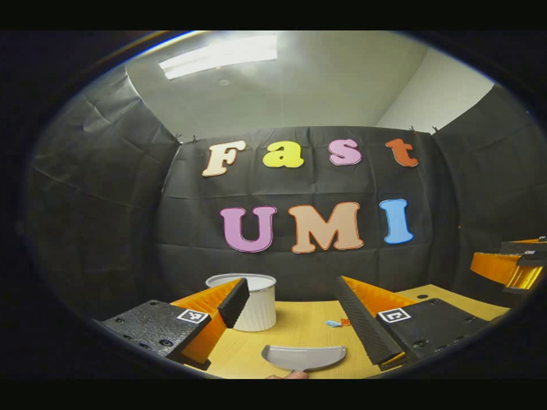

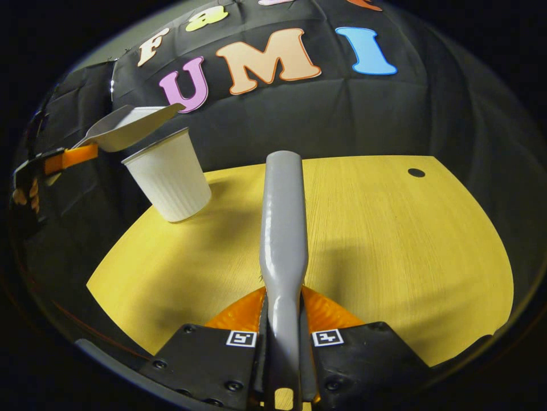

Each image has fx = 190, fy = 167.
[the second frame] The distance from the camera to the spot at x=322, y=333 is 62 mm.
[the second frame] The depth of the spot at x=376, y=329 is 56 mm.
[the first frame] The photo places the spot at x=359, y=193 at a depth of 648 mm.
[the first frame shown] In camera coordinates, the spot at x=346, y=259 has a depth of 613 mm.
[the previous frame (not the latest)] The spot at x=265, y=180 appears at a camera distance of 719 mm.
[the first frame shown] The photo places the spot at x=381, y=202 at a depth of 624 mm.
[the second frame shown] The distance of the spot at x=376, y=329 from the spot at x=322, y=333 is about 26 mm.
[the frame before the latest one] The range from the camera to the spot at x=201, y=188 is 758 mm.
